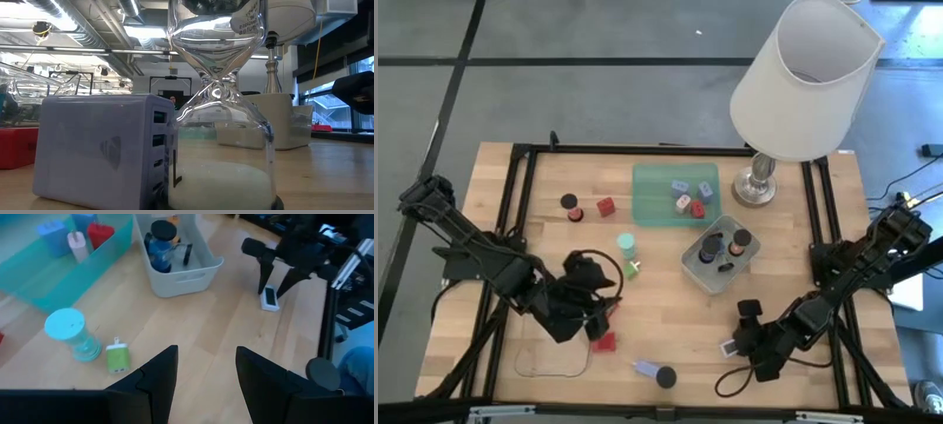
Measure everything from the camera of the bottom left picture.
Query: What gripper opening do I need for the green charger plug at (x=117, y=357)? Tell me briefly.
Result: Just about 3.3 cm.
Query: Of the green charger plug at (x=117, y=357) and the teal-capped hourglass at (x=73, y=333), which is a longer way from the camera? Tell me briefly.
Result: It would be the green charger plug.
